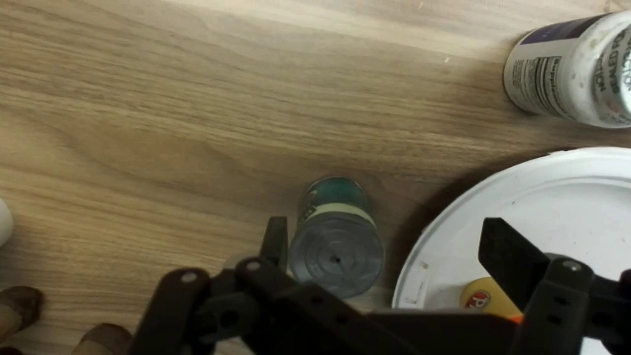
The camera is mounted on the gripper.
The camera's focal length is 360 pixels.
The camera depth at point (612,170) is 19.7 centimeters.
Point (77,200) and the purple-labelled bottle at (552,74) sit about 27.7 centimeters from each other.
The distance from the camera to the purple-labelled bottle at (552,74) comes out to 15.7 centimeters.
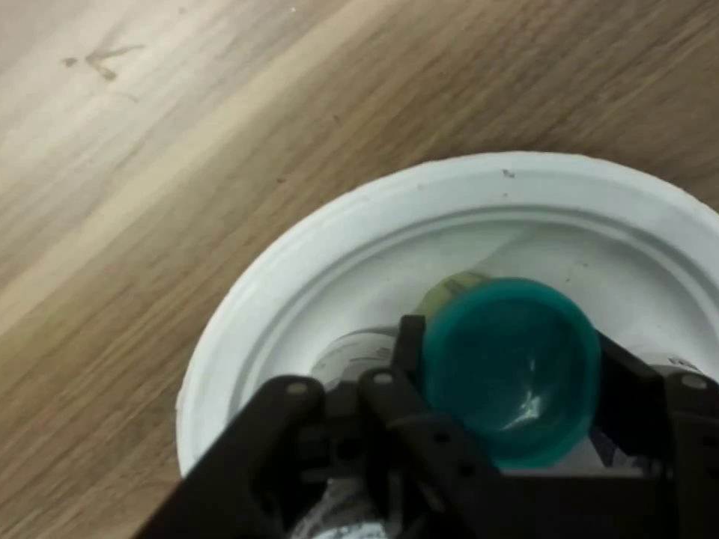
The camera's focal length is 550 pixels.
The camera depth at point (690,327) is 18.7 centimeters.
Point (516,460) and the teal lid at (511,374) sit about 2.3 centimeters from each other.
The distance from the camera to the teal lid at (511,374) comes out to 14.8 centimeters.
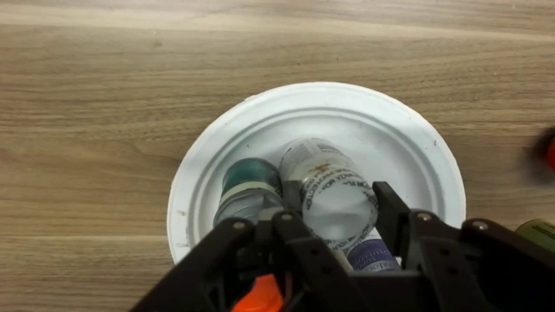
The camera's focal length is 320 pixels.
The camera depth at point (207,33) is 21.0 centimeters.
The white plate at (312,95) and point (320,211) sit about 8.3 centimeters from each other.
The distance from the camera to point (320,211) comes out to 15.4 centimeters.
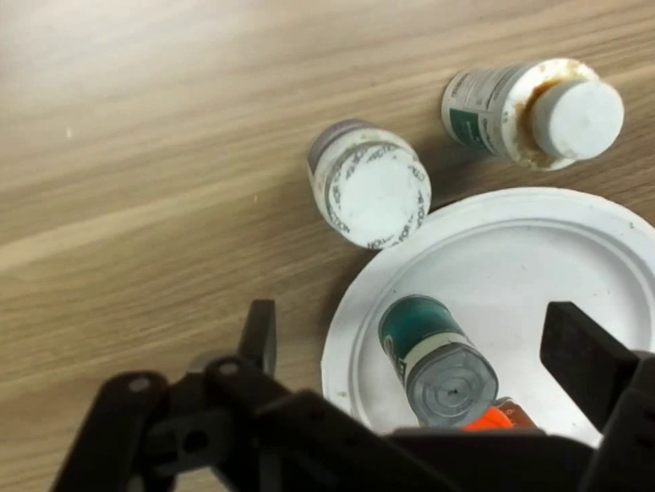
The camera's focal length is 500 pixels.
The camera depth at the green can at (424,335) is 25.5 centimeters.
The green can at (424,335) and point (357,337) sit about 4.4 centimeters from each other.
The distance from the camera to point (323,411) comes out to 9.2 centimeters.
